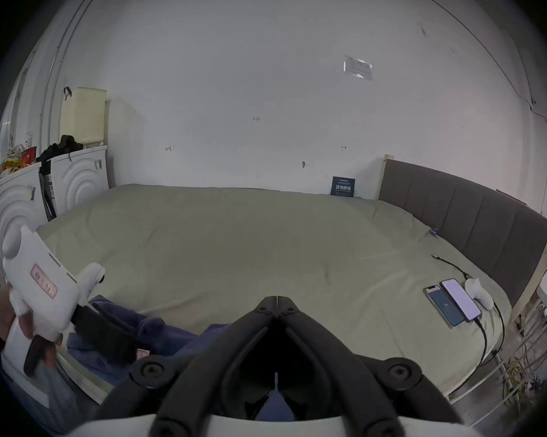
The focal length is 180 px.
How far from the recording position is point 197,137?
1088 mm

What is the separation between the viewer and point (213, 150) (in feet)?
3.692

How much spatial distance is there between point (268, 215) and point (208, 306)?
1.534ft

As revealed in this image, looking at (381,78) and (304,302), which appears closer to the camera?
(304,302)

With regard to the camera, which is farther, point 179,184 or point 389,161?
point 179,184

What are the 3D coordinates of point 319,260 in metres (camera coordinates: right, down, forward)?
(0.122, 0.113, 0.457)

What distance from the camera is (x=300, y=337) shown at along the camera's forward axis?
6.6cm

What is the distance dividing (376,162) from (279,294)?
4.036 ft

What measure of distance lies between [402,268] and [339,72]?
125.1 cm

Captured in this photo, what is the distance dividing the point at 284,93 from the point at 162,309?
1.246 m

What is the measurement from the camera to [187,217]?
2.126 feet

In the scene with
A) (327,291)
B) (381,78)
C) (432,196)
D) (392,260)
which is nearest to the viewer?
(327,291)

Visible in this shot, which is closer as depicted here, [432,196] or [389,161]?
[432,196]

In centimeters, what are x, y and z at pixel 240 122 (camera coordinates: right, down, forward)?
(-21.9, -62.8, 105.8)

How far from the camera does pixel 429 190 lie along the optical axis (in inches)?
25.76

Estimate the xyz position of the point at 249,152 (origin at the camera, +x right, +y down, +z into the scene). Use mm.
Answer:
(-162, -434, 1137)

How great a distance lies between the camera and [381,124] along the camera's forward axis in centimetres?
103.4

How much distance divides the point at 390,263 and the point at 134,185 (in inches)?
63.24

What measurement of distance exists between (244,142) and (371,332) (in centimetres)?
117.3

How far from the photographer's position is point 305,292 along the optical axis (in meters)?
0.354

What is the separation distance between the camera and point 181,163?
1.149 m

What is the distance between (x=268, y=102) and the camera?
1008 millimetres

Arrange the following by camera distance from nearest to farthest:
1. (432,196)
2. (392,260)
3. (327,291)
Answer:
(327,291) < (392,260) < (432,196)
